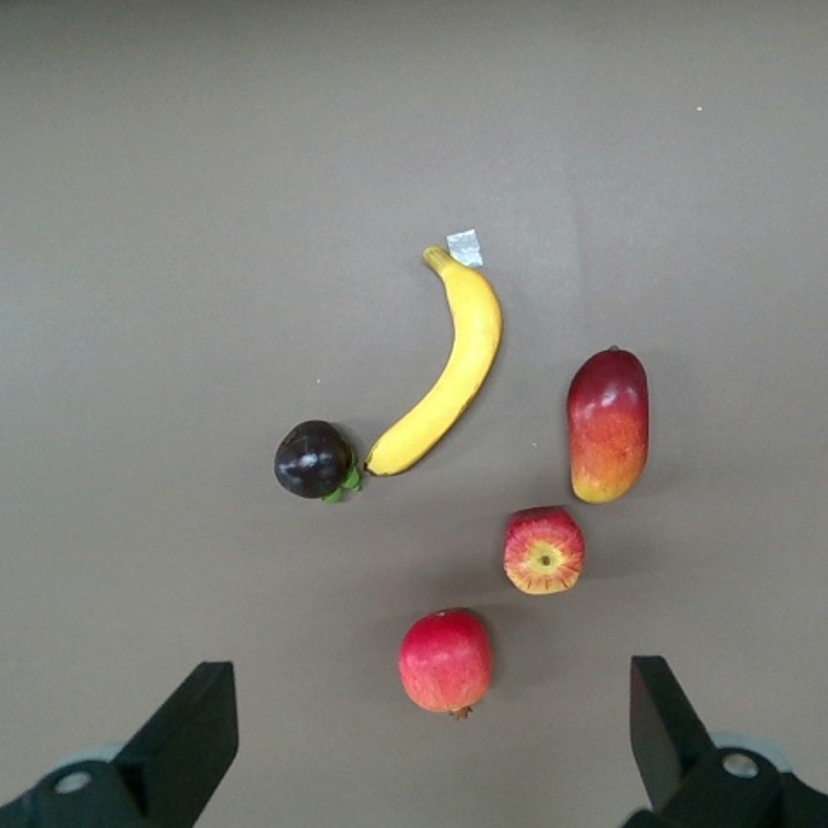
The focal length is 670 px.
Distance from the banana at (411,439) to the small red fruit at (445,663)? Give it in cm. about 17.7 centimetres
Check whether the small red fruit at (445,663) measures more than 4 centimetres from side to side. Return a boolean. true
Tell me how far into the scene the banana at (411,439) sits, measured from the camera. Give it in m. about 0.529 metres
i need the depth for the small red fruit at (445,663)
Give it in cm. about 52.2 centimetres
